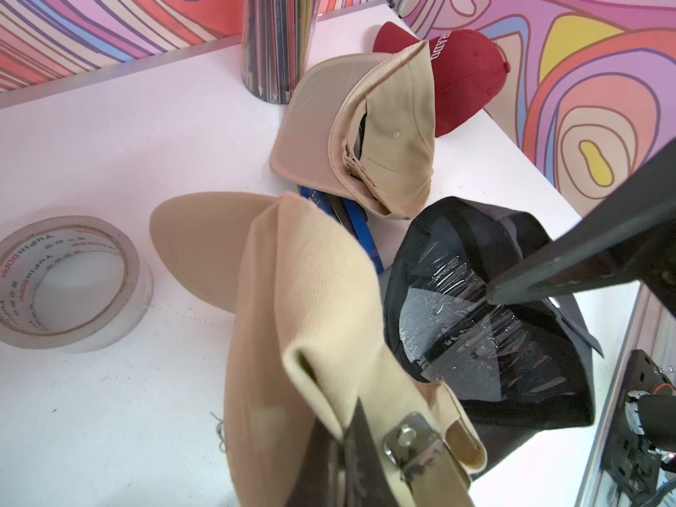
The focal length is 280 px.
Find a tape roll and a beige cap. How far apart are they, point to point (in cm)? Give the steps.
Tape roll: pixel (18, 263), depth ≈ 21.8 cm
Beige cap: pixel (373, 90), depth ≈ 34.0 cm
Gap across the image ≈ 34.5 cm
Depth gap = 34.0 - 21.8 = 12.2 cm
Straight-line distance = √(gap across the image² + depth gap²) = √(34.5² + 12.2²) = 36.6 cm
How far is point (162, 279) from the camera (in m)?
0.277
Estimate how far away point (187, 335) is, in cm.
26.7
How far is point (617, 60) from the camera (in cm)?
44.9
